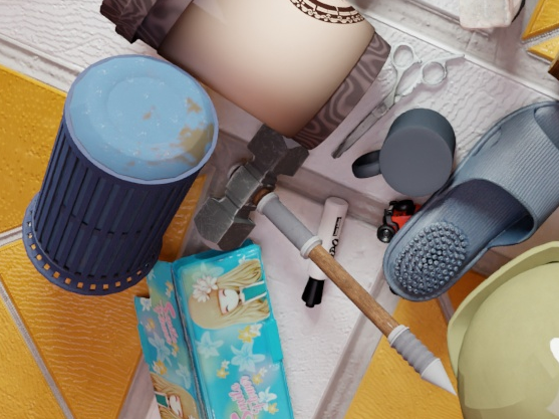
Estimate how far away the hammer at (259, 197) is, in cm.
89.2
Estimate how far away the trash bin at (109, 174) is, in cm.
86.0
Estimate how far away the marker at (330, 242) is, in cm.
98.5
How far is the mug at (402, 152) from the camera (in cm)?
91.9
